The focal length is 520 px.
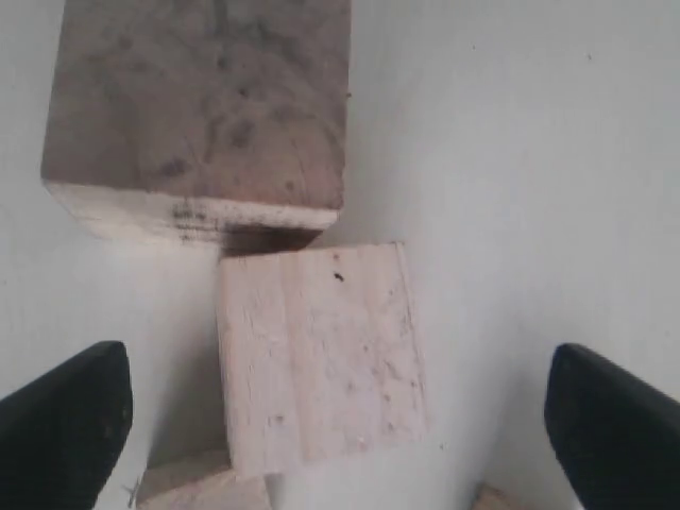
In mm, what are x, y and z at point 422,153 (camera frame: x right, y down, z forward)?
(40, -39, 247)

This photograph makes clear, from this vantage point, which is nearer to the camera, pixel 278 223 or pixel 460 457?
pixel 278 223

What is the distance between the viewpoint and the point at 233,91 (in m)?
0.144

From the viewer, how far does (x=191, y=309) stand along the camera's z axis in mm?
209

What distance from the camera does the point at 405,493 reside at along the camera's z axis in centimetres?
21.5

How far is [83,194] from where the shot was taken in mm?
139

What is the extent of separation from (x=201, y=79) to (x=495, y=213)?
159 mm

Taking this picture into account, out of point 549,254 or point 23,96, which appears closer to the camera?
point 23,96

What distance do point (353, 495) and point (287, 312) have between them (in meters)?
0.102

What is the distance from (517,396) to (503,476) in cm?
3.4

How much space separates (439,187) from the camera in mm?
246

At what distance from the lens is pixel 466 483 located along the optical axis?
22.2cm

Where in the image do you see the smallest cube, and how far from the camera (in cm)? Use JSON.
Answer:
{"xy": [203, 483], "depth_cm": 16.6}

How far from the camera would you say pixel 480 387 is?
0.232 m

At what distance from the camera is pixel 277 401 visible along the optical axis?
0.476 feet

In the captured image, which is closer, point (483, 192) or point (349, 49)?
point (349, 49)

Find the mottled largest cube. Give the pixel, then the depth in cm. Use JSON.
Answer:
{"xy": [203, 106], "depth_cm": 14.1}

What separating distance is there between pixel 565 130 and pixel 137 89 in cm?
21.3

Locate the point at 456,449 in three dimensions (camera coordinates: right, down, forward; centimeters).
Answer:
(5.0, 9.1, 22.4)
